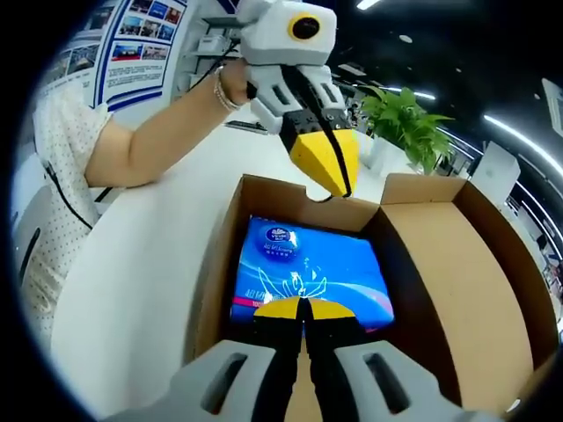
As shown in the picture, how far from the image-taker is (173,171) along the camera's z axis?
0.283m

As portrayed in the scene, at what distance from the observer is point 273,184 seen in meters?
0.169

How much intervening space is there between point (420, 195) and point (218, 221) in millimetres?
262

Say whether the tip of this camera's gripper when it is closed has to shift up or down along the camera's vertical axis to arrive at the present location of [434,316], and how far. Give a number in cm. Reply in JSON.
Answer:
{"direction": "down", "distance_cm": 2.1}

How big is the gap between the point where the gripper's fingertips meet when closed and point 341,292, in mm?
24

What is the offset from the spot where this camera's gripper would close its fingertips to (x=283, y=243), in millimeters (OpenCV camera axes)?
(-22, -32, 23)

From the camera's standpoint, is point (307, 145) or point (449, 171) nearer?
point (307, 145)

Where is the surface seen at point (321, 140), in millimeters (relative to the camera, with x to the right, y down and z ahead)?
(17, -49, 115)

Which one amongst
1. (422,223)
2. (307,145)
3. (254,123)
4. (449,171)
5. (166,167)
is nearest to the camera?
(307,145)

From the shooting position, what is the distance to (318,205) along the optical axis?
0.607ft

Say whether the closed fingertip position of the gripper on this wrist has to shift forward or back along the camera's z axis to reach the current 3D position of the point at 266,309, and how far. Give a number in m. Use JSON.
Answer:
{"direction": "back", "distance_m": 0.037}

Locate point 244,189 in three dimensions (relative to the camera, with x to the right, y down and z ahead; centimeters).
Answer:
(-4.9, -2.4, 17.0)

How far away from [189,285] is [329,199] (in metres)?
0.166

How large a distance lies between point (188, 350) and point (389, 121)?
0.670m

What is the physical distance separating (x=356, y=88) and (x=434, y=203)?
5.797 metres

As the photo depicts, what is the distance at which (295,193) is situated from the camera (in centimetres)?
17.6

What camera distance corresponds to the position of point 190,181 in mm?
276

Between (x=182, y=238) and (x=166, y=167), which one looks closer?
(x=182, y=238)

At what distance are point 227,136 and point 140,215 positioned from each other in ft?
1.239

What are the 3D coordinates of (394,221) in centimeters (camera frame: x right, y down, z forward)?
(10.2, 0.7, 17.4)

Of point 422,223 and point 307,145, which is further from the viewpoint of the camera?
point 422,223

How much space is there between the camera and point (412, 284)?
0.127 meters

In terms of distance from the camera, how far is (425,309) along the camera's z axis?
105 mm

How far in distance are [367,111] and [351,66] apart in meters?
4.927

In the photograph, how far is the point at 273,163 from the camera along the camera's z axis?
1.371 ft

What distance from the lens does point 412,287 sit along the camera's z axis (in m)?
0.125

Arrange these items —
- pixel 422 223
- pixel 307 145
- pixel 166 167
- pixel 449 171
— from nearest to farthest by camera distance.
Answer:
pixel 307 145, pixel 422 223, pixel 166 167, pixel 449 171
